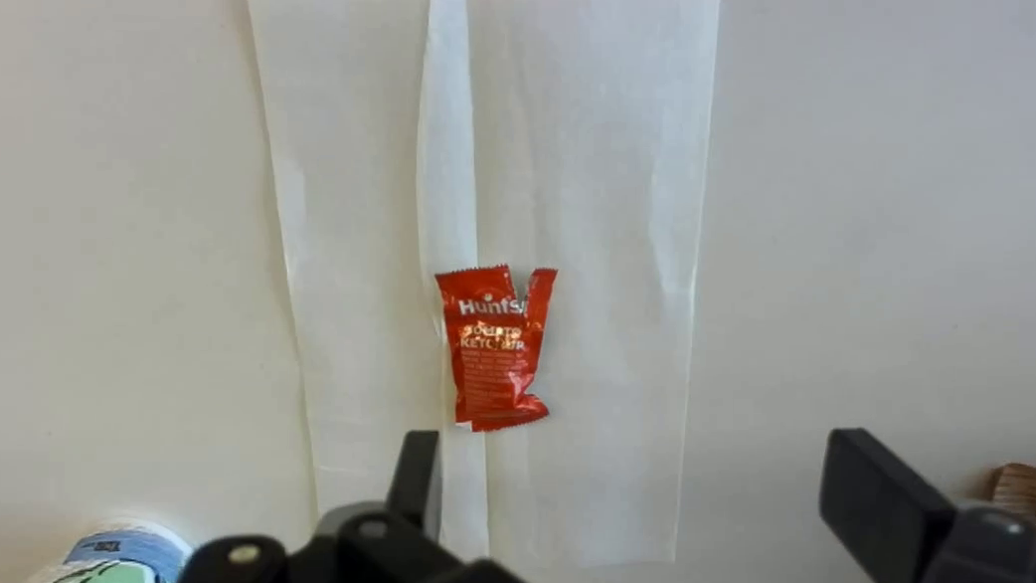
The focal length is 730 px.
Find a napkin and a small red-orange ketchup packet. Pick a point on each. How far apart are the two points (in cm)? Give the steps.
Napkin: pixel (595, 248), depth ≈ 27.0 cm
Small red-orange ketchup packet: pixel (495, 347), depth ≈ 28.2 cm
Offset in the image plane ≈ 5.2 cm
Depth offset = 28.2 - 27.0 = 1.2 cm
Distance = sqrt(offset in the image plane^2 + depth offset^2) = sqrt(5.2^2 + 1.2^2) = 5.3 cm
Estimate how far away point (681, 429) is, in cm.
30.0
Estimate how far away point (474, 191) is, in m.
0.263
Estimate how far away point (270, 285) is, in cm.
28.0
